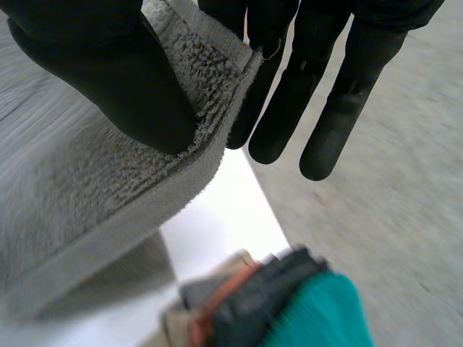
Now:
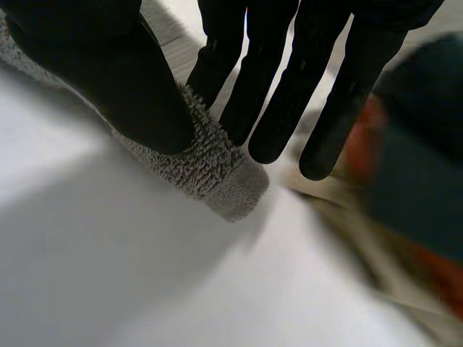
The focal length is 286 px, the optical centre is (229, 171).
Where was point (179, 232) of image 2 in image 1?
out of view
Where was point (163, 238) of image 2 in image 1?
out of view
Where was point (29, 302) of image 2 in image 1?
out of view
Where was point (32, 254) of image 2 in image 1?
out of view
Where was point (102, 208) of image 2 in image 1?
out of view
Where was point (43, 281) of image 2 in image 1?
out of view
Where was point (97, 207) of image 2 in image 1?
out of view
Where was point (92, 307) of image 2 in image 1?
out of view
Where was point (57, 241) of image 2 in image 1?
out of view
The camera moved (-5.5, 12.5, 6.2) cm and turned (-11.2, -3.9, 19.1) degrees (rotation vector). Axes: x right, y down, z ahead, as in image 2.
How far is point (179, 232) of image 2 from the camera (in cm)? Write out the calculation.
In image 1: out of view, so can't triangulate
Depth ≈ 14.3 cm
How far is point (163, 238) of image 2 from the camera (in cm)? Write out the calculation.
In image 1: out of view, so can't triangulate
Depth ≈ 13.6 cm
